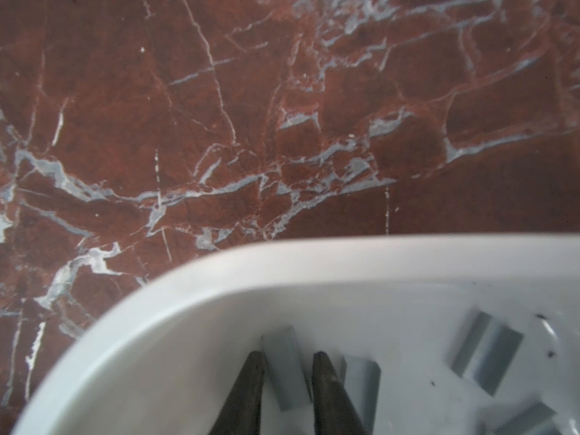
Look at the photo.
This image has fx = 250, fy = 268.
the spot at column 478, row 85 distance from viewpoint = 101 mm
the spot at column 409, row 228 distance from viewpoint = 100 mm
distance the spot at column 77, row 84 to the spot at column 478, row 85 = 166 mm
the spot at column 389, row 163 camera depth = 101 mm
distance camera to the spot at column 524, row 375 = 92 mm
